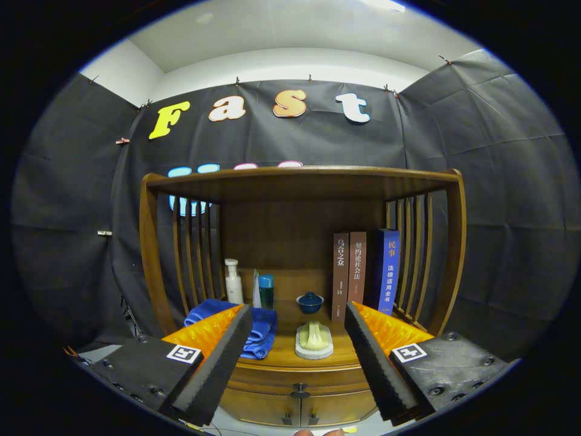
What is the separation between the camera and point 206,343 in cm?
7.6

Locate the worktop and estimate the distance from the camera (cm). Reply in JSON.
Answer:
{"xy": [283, 354], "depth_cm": 30.1}

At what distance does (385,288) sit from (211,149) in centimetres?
105.1

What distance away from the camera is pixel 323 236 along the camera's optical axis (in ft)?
1.942

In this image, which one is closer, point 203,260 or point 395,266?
point 395,266

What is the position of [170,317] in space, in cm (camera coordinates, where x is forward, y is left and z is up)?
(29.1, 24.0, -21.9)

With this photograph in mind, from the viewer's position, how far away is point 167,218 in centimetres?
91.7

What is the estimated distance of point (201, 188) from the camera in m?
0.337

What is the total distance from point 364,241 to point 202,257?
0.405m

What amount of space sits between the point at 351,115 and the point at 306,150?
40.1 centimetres

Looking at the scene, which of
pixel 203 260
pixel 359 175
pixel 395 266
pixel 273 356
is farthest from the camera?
pixel 203 260

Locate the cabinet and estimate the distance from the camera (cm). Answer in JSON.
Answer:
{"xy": [301, 242], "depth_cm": 59.7}

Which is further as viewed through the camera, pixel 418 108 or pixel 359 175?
pixel 418 108

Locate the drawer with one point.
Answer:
(298, 376)

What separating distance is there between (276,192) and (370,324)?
1.207ft

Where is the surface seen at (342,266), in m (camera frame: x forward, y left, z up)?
(0.427, -0.117, -0.127)

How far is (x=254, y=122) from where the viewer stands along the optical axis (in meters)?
0.970

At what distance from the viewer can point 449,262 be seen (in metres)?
0.257

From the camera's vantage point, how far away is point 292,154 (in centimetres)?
94.9

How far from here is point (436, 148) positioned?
774mm

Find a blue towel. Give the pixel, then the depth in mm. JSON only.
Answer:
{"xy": [262, 333], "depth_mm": 311}
